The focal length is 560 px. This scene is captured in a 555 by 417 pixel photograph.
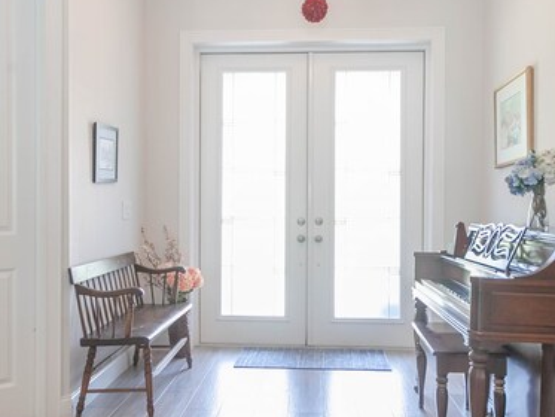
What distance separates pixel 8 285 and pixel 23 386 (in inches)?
20.5

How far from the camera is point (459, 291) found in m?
2.80

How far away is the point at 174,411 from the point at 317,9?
259 centimetres

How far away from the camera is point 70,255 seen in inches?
111

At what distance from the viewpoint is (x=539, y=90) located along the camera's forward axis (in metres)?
3.05

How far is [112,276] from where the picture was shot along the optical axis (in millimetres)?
3363

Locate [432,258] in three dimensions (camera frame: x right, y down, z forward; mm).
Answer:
(891, 288, 3270)

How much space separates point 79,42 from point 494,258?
2371 millimetres

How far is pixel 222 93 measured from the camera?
14.1ft

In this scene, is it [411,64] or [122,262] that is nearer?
[122,262]

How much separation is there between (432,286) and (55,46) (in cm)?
229

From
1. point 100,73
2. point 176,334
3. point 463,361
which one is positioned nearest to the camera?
point 463,361

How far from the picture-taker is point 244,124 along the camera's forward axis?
4.31 meters

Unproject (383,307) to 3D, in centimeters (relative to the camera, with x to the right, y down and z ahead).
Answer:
(80, 76, 431)

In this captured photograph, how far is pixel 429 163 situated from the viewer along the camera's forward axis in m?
4.19

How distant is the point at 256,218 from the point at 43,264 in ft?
6.24

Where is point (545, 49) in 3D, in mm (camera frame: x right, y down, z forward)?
(1400, -832, 2983)

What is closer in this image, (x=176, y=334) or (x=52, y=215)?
(x=52, y=215)

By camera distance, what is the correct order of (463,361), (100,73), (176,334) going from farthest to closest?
(176,334) → (100,73) → (463,361)

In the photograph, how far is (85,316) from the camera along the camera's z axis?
2.93m

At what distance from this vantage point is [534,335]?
7.06 ft

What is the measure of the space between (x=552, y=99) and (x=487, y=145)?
1.09 meters

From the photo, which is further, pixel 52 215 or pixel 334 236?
pixel 334 236
